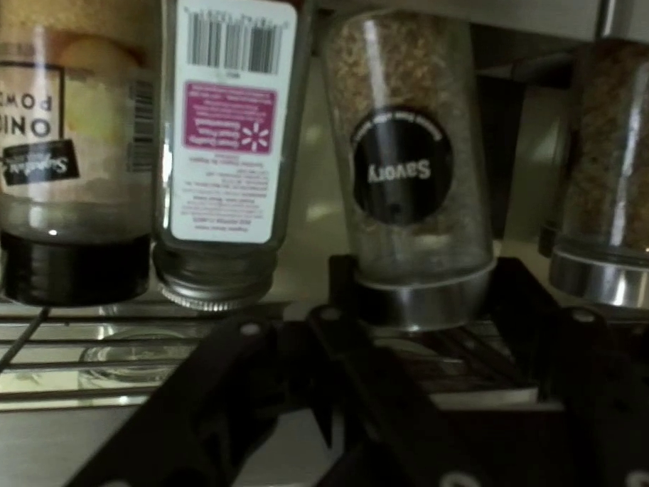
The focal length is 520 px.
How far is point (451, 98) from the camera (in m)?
0.142
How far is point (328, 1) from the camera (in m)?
0.135
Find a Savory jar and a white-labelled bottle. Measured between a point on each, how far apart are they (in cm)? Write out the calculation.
Savory jar: pixel (404, 153), depth ≈ 14.2 cm
White-labelled bottle: pixel (227, 118), depth ≈ 14.4 cm
Offset across the image ≈ 5.0 cm
Depth offset = 14.4 - 14.2 = 0.2 cm
Total distance = sqrt(offset across the image^2 + depth offset^2) = sqrt(5.0^2 + 0.2^2) = 5.0 cm
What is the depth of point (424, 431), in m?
0.079
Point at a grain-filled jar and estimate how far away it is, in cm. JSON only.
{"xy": [646, 153], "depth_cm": 15.8}
